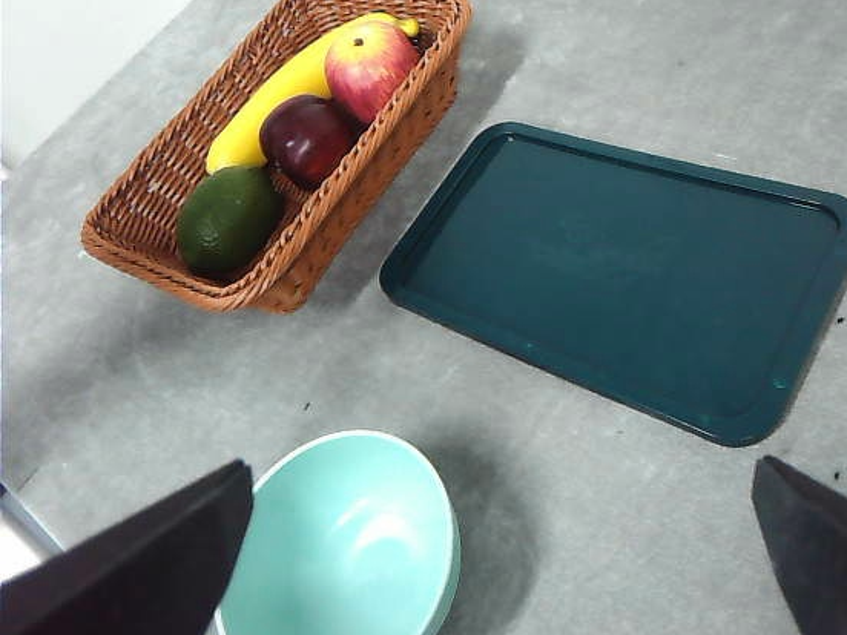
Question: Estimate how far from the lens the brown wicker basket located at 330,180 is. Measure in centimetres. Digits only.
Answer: 44.5

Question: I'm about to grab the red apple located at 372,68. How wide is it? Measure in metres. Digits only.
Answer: 0.058

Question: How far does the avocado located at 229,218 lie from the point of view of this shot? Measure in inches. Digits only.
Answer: 18.5

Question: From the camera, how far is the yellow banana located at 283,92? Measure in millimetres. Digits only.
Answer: 541

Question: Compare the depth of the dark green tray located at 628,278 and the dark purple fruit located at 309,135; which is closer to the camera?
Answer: dark green tray

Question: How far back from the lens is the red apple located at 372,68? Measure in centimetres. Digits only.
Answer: 48.7

